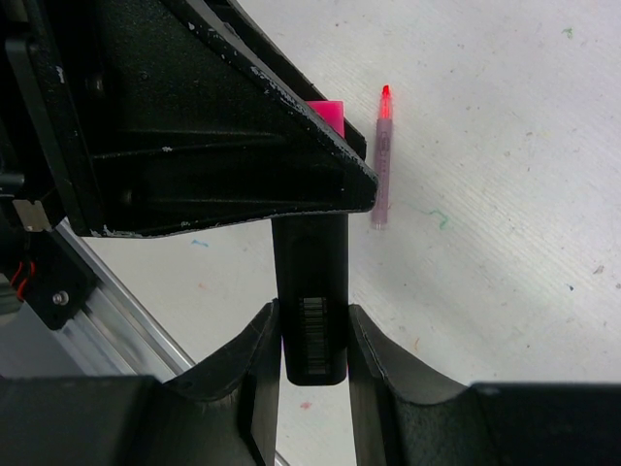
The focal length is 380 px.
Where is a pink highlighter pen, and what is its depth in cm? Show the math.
Location: (384, 121)
Opposite edges: (379, 229), (386, 86)
Size in the image = √((386 - 379)² + (229 - 86)²) = 143 px
Actual size ≈ 10.5 cm
Depth = focal length × actual size / size in the image = 380 × 10.5 / 143 = 27.9 cm
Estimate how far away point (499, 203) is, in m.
0.264
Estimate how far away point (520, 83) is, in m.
0.259
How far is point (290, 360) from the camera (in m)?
0.142
